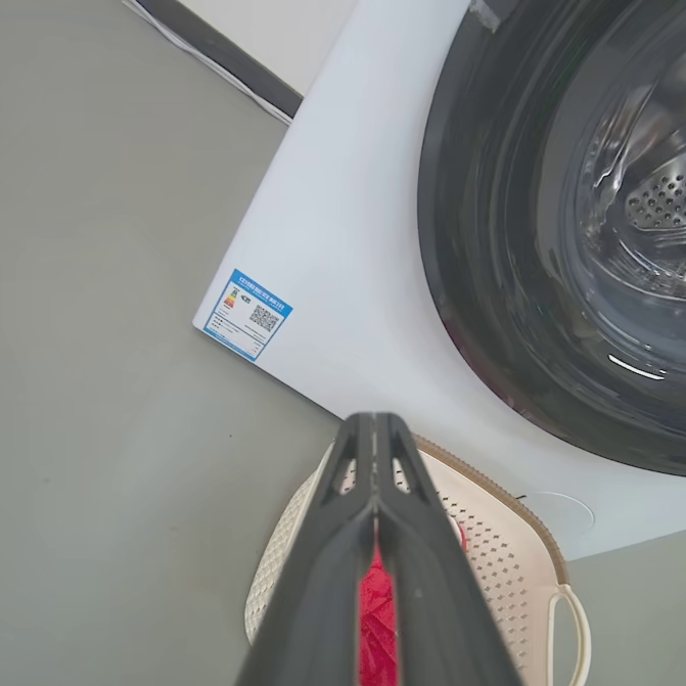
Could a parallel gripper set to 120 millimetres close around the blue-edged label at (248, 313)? yes
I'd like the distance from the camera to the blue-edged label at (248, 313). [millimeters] From the lens, the blue-edged label at (248, 313) is about 525 millimetres away.
